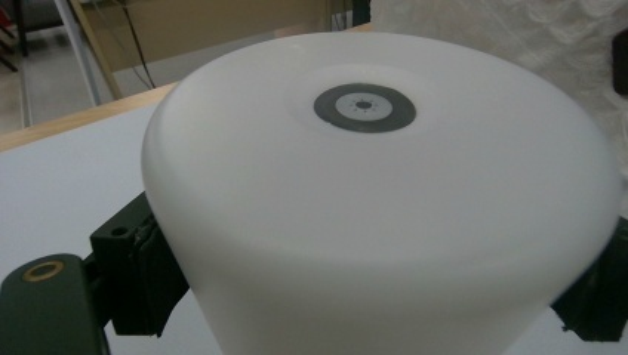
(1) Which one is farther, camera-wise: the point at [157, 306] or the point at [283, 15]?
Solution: point at [283, 15]
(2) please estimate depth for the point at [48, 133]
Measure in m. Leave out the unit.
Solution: 0.3
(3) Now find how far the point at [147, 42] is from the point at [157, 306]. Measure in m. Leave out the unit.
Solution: 1.5
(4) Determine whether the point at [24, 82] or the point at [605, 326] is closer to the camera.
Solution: point at [605, 326]
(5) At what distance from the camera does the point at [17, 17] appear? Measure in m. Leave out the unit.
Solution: 2.4
